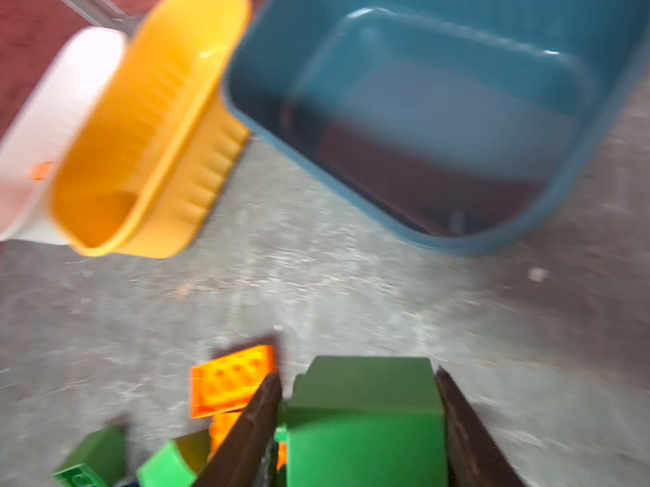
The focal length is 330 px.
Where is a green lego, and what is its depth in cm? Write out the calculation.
Position in the image: (92, 468)
Endpoints: (79, 444), (117, 480)
Size in the image = sqrt((117 - 79)**2 + (480 - 444)**2) = 52 px
Actual size ~ 4.0 cm
Distance = focal length * actual size / size in the image = 330 * 4.0 / 52 = 25.4 cm
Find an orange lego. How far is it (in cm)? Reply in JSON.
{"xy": [227, 380], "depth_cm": 22.4}
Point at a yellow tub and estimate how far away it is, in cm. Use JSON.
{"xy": [111, 182], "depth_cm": 35.0}
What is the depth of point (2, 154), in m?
0.40
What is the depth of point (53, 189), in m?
0.31
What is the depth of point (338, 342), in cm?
21.1
